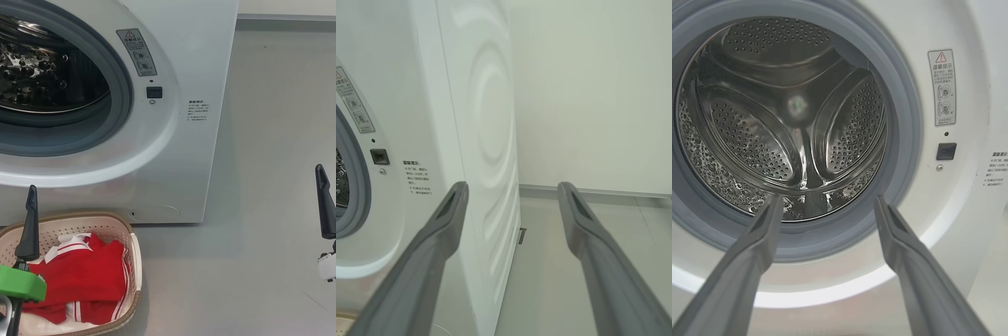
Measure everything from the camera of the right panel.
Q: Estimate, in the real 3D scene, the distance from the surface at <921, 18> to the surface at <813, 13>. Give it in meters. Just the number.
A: 0.101
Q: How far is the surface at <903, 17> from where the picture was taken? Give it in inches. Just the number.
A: 8.5
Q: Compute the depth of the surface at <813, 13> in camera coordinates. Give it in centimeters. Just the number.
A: 22.4
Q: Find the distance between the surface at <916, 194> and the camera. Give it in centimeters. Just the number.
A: 29.0
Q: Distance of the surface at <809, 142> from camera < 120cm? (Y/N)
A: Y
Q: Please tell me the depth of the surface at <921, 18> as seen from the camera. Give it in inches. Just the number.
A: 8.4
